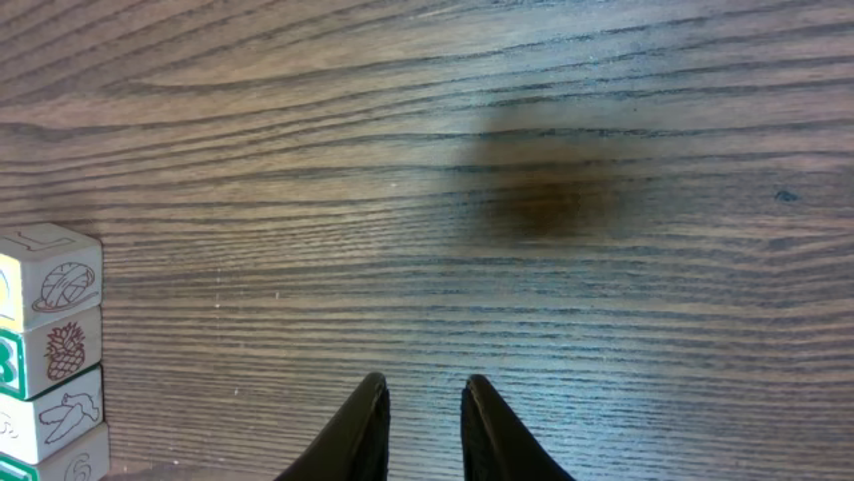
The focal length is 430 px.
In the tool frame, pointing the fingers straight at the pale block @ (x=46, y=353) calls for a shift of 148 mm to the left and 39 mm down.
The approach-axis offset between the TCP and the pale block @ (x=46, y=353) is 61 mm.
